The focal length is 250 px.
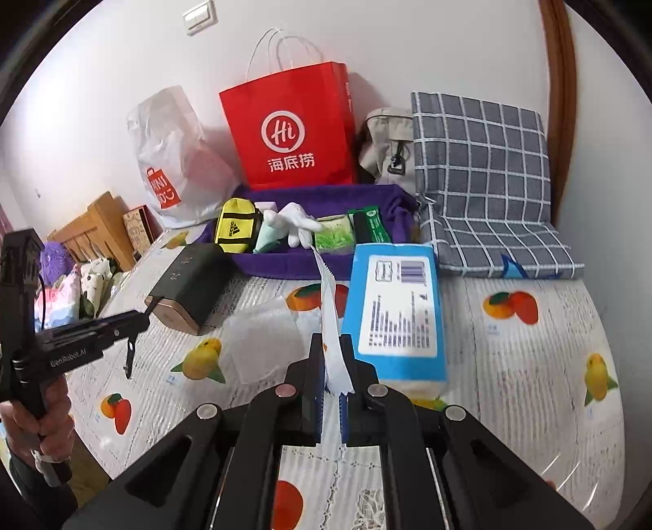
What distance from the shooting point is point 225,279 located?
35.2 centimetres

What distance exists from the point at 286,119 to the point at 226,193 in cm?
21.3

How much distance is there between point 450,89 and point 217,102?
0.534 meters

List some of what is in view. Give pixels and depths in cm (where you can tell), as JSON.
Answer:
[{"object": "crumpled clear plastic bag", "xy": [261, 338]}, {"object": "blue tissue pack", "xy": [395, 310], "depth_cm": 21.2}]

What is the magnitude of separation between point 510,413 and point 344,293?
0.238m

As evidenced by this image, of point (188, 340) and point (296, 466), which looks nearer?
point (296, 466)

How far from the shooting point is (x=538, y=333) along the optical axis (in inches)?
8.52

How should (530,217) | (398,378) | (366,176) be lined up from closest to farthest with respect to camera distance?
(398,378), (530,217), (366,176)

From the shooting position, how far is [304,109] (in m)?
0.366

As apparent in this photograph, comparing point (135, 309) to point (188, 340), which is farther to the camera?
point (135, 309)

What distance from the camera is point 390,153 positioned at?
414mm

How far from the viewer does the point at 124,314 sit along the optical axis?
17.2 centimetres

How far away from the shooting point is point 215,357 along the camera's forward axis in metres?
0.271

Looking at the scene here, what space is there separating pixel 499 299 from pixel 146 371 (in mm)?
476

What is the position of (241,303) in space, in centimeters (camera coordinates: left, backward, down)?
(12.3, -32.7, 3.7)

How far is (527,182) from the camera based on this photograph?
1.020 ft

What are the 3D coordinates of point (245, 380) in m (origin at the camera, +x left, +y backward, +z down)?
(0.093, -0.246, 0.112)

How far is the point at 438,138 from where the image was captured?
0.311 m
